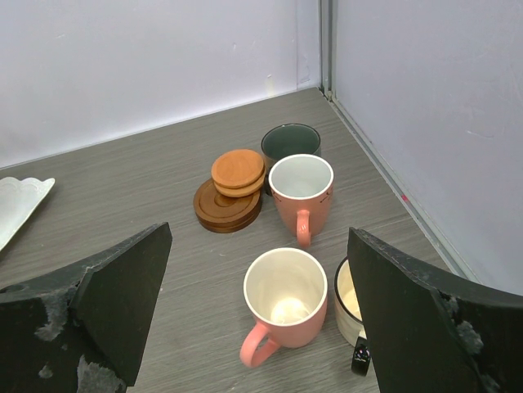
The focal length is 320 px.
Turning the photo 90 degrees so its left edge becomes the bottom, would the dark green mug seen at <288, 139> be above or below the gripper?
Answer:
Above.
After giving the photo a quarter turn to the left, is the gripper above or below the dark green mug seen at <288, 139>?
Answer:
Below.
